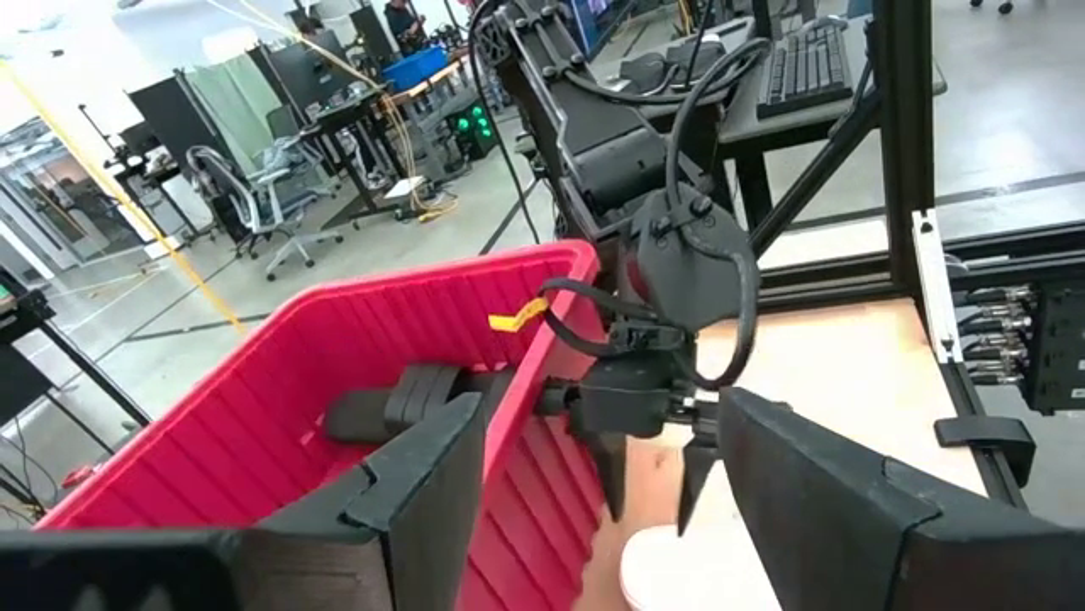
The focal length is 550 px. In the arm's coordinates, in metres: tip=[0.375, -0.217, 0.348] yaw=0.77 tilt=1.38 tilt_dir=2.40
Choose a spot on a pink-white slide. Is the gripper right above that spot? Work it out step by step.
Pink-white slide: pixel (662, 569)
Spot straight below the gripper: below the picture
Error right in the picture ≈ -0.018 m
Error up in the picture ≈ 0.174 m
Picture right, in the arm's axes = (cos(yaw), sin(yaw)) = (cos(0.77), sin(0.77)) = (0.718, 0.696)
Picture up, in the arm's axes = (-sin(yaw), cos(yaw)) = (-0.696, 0.718)
Move = error right × picture right + error up × picture up = -0.018 × (0.718, 0.696) + 0.174 × (-0.696, 0.718) = (-0.134, 0.112) m
New position = tip + move = (0.375, -0.217) + (-0.134, 0.112) = (0.241, -0.105) m
Length of the move = √((-0.134)² + 0.112²) = 0.175 m
Lined up (within 0.02 m)? 0.175 ≥ 0.02, so no
